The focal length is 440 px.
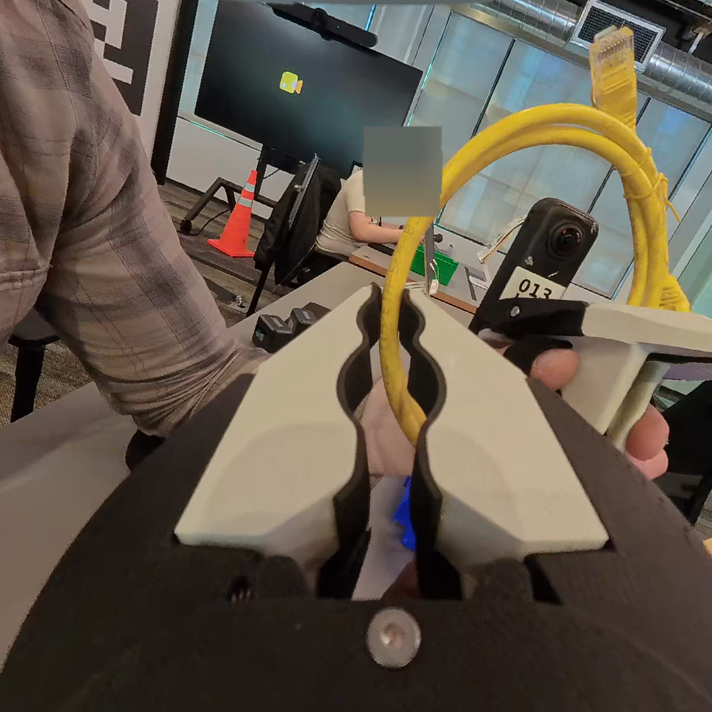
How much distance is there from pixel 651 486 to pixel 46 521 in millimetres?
415

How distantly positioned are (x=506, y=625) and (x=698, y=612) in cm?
2.6

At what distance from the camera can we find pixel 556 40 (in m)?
3.692

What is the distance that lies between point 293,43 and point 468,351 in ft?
13.214

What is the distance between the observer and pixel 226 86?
3.528m

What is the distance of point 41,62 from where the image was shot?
0.241 m

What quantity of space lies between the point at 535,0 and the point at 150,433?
15.326 ft

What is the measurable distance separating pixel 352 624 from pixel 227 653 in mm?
14

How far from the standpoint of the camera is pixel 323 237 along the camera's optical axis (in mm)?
2295

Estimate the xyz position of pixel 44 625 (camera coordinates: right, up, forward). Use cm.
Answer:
(-3.7, -3.3, 5.9)

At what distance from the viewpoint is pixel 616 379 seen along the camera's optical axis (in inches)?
6.50

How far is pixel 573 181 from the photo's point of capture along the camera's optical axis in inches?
181.32

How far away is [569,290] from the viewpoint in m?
4.764

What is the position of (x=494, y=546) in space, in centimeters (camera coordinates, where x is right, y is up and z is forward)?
(2.1, -2.8, 6.5)

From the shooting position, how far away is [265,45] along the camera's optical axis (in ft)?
10.978

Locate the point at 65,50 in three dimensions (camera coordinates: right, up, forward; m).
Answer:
(-0.158, 0.170, 0.249)

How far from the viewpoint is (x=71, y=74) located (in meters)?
0.253
